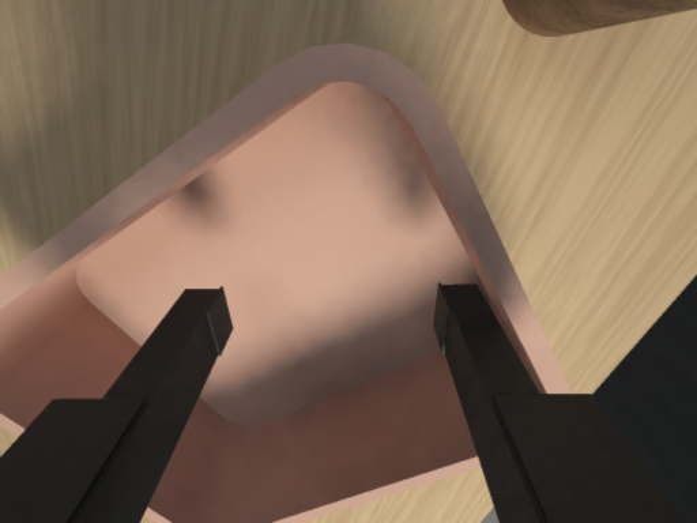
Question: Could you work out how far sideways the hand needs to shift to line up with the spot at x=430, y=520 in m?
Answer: right: 0.07 meters

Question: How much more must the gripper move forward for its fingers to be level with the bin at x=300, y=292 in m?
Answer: 0.04 meters

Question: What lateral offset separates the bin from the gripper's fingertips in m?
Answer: left: 0.02 meters

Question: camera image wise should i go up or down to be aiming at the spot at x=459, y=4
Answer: up

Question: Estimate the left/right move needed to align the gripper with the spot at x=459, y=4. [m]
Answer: right: 0.05 meters

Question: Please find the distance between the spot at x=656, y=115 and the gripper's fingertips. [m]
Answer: 0.15 meters

